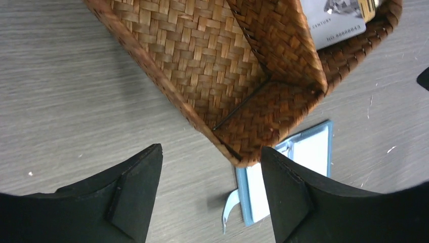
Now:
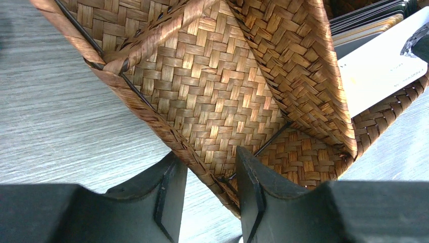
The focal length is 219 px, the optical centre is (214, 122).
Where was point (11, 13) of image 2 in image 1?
out of view
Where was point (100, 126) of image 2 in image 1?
[93, 58]
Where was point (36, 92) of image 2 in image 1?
[34, 17]
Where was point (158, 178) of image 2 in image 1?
on the gripper
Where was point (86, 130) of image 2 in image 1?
[80, 60]
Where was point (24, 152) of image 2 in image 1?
[23, 75]
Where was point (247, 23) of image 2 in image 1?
out of view
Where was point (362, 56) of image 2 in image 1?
out of view
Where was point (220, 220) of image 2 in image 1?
[210, 171]
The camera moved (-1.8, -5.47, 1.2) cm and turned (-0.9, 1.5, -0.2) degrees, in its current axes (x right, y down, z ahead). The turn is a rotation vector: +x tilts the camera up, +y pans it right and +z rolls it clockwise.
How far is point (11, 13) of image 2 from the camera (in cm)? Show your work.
Match in image 1: out of view, so can't triangulate
Estimated depth ≈ 11.4 cm
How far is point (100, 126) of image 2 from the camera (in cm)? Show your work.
Match in image 1: (93, 58)
Lens distortion: small
Without the rotation = (93, 58) rotated by (0.9, -1.5, 0.2) degrees = (85, 53)
Shift in y = 53 - 126 = -73 px
Pixels from centre = 53 - 122 = -69 px
Depth = (focal length * move down - pixels from centre * move ahead) / shift = (219 * (-5.47) - (-69) * 1.2) / (-73) = (-1197.93 - (-82.8)) / (-73) = -1115.13 / (-73) = 15.3 cm
